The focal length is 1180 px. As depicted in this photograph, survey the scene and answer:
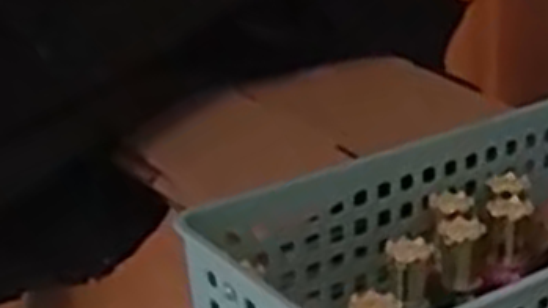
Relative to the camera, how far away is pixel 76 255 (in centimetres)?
64.7

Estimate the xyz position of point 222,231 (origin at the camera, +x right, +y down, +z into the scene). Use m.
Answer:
(-0.023, 0.035, 0.532)

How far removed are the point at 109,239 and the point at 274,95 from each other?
0.531 feet

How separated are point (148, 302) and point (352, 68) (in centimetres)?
21.2

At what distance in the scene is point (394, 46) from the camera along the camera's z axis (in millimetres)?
826

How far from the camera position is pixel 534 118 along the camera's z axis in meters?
0.63

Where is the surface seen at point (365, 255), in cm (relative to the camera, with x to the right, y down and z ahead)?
(4.6, 5.1, 59.2)

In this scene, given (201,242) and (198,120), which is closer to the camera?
(201,242)

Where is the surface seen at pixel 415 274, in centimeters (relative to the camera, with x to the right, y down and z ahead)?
(6.5, 5.5, 54.1)

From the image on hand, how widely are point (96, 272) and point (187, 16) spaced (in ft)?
0.60

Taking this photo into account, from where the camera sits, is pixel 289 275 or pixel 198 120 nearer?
pixel 289 275

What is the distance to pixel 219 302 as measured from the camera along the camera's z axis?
507 mm

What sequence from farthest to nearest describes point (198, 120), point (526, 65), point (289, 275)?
point (526, 65)
point (198, 120)
point (289, 275)

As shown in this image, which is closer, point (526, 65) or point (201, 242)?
point (201, 242)

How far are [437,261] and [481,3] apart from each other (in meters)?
0.35

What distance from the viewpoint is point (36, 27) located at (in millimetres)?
745

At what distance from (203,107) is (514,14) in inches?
9.92

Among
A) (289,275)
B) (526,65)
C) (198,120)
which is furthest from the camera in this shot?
(526,65)

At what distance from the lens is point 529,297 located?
0.47 m

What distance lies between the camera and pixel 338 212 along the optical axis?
0.58 meters

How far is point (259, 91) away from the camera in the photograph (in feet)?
2.47

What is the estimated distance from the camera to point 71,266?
0.64 meters

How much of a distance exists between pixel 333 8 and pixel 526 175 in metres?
0.22
